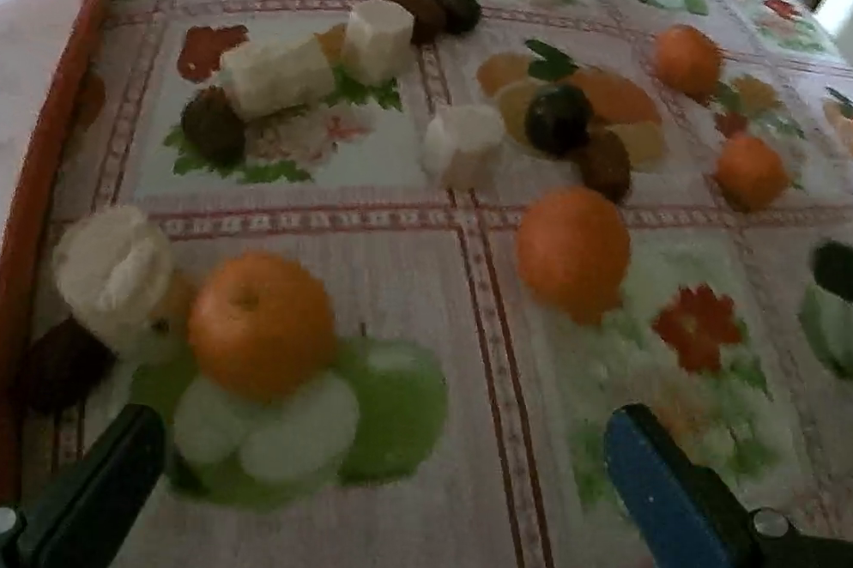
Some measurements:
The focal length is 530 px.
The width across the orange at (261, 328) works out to 3.4 cm.
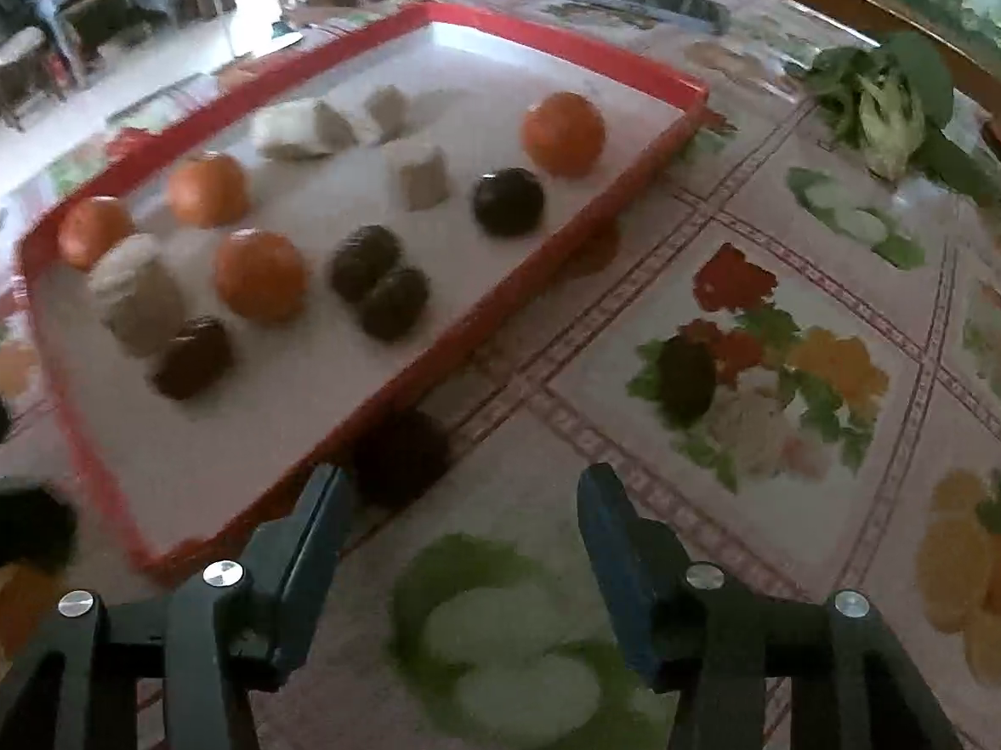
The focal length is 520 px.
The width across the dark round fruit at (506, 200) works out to 2.6 cm.
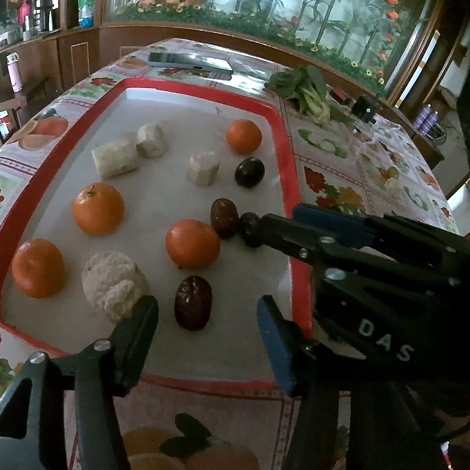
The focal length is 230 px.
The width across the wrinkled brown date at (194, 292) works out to 2.0 cm.
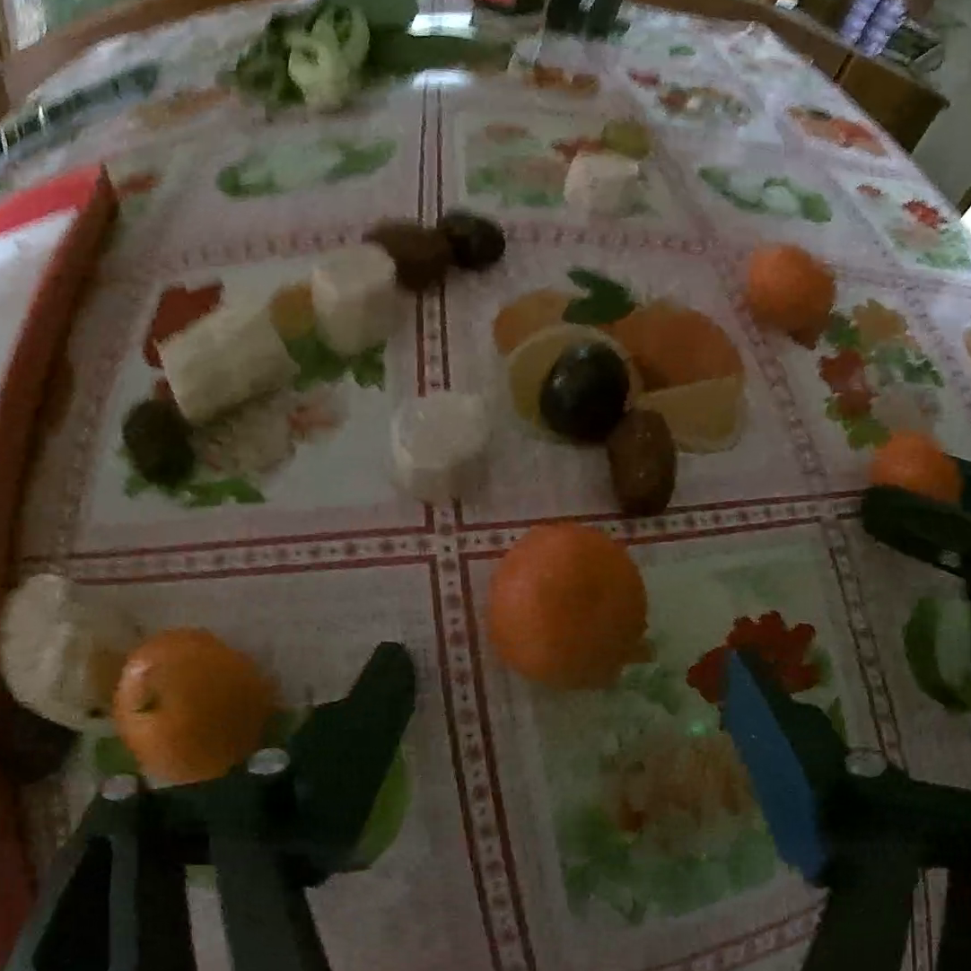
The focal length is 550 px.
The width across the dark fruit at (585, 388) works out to 2.3 cm.
